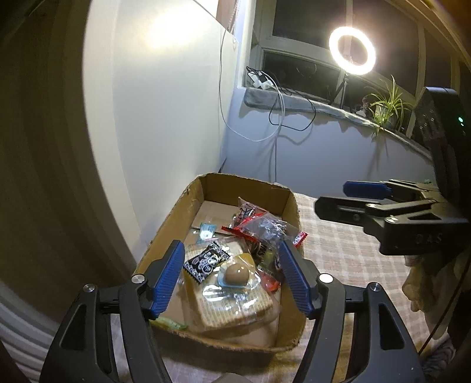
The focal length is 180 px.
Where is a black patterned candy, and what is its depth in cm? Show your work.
Location: (206, 261)
Opposite edges: (199, 253), (214, 269)
Apparent size = sqrt((214 - 199)^2 + (269 - 253)^2) = 22 px
Physical size: about 2.3 cm
Depth = focal length * physical size / apparent size = 180 * 2.3 / 22 = 18.8 cm
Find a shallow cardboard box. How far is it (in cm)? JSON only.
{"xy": [290, 203], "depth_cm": 29.7}
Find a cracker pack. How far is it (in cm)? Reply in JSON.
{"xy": [235, 306], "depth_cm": 16.1}
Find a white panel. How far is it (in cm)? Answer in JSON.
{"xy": [165, 118], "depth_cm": 24.3}
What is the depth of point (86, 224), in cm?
19.7
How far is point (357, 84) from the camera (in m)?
0.987
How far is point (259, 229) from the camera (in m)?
0.237
